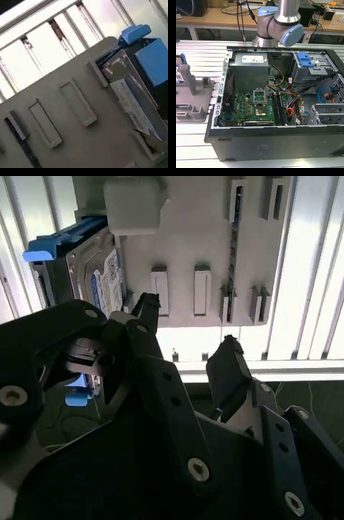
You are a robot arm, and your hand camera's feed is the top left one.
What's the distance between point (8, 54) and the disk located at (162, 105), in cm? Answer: 21.5 cm
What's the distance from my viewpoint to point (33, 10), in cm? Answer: 35.0 cm
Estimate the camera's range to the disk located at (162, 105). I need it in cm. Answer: 19.1 cm
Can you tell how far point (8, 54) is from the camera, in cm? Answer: 34.2 cm
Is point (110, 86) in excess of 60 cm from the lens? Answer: nope
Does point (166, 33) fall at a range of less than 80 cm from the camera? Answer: yep
